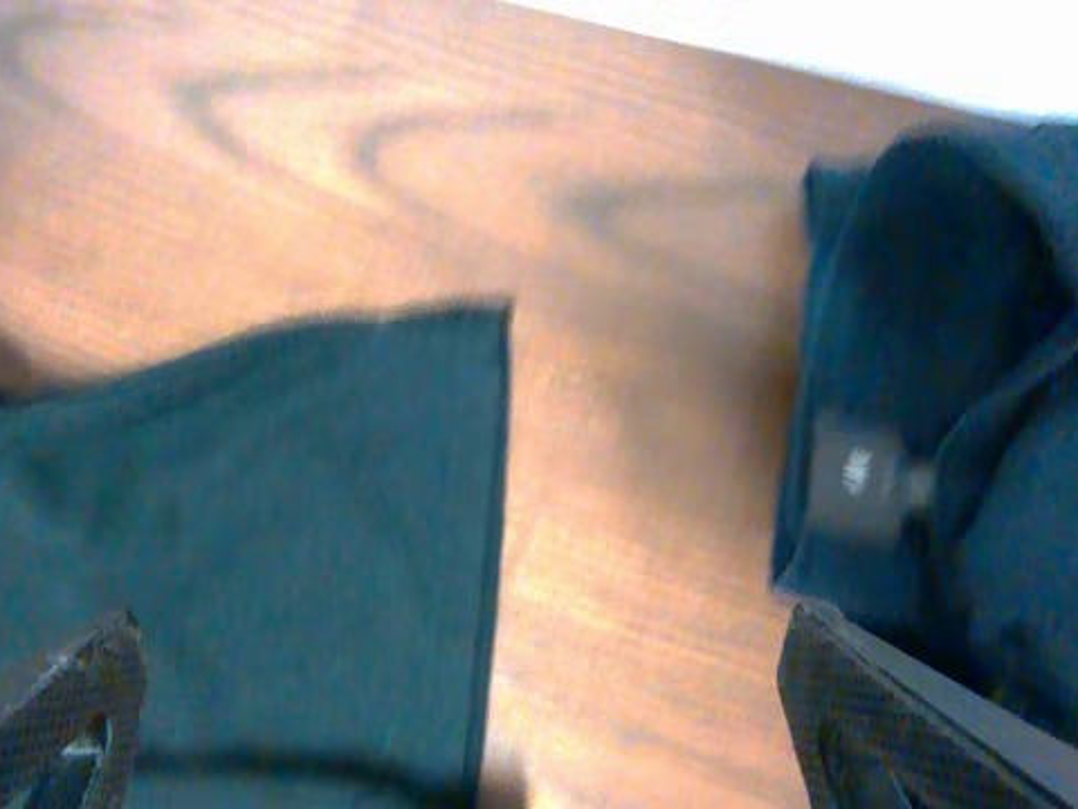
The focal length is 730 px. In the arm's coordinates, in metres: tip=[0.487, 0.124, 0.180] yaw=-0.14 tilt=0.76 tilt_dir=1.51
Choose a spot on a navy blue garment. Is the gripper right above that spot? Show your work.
Navy blue garment: pixel (980, 234)
Going straight down, the gripper lands at: (491, 655)
Gap right in the picture ≈ 0.166 m
Gap up in the picture ≈ 0.134 m
Picture right, in the arm's axes = (cos(yaw), sin(yaw)) = (cos(-0.14), sin(-0.14)) = (0.990, -0.140)
Picture up, in the arm's axes = (-sin(yaw), cos(yaw)) = (0.140, 0.990)
Move = gap right × picture right + gap up × picture up = 0.166 × (0.990, -0.140) + 0.134 × (0.140, 0.990) = (0.183, 0.109) m
Goal = tip + move = (0.487, 0.124) + (0.183, 0.109) = (0.670, 0.233) m
Length of the move = √(0.183² + 0.109²) = 0.213 m
Lined up (within 0.02 m)? 0.213 ≥ 0.02, so no
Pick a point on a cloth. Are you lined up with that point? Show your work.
Cloth: pixel (250, 493)
Going straight down, the gripper lands at: (491, 655)
Gap right in the picture ≈ -0.096 m
Gap up in the picture ≈ 0.060 m
Picture right, in the arm's axes = (cos(yaw), sin(yaw)) = (cos(-0.14), sin(-0.14)) = (0.990, -0.140)
Picture up, in the arm's axes = (-sin(yaw), cos(yaw)) = (0.140, 0.990)
Move = gap right × picture right + gap up × picture up = -0.096 × (0.990, -0.140) + 0.060 × (0.140, 0.990) = (-0.087, 0.073) m
Goal = tip + move = (0.487, 0.124) + (-0.087, 0.073) = (0.400, 0.197) m
Length of the move = √((-0.087)² + 0.073²) = 0.114 m
Lined up (within 0.02 m)? 0.114 ≥ 0.02, so no
